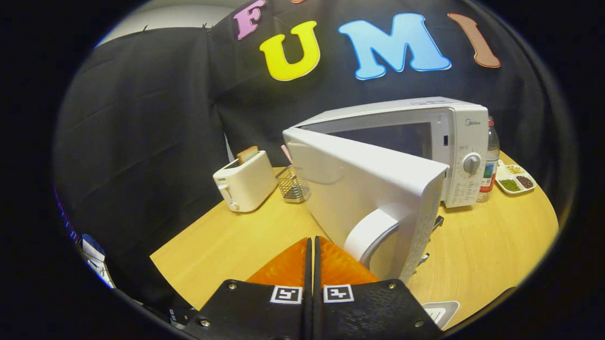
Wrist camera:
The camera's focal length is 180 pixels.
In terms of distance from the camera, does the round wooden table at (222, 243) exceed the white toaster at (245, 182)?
No
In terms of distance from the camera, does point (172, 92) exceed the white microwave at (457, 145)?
Yes
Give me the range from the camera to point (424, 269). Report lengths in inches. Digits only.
7.3
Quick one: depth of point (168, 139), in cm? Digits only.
72.7
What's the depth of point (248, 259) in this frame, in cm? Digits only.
33.5
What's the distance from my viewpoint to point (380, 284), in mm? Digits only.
64
